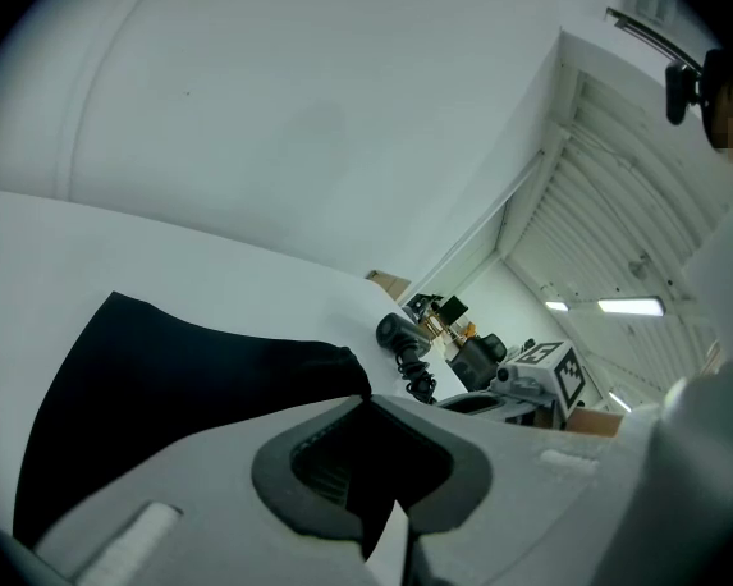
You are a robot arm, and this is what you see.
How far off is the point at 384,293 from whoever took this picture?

About 69.9 centimetres from the camera.

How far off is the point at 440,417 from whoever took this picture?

About 7.6 centimetres from the camera.

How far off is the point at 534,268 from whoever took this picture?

About 333.9 centimetres from the camera.

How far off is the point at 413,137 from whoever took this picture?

About 50.8 centimetres from the camera.

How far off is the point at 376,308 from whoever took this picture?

About 54.8 centimetres from the camera.

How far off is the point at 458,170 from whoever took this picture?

About 78.6 centimetres from the camera.

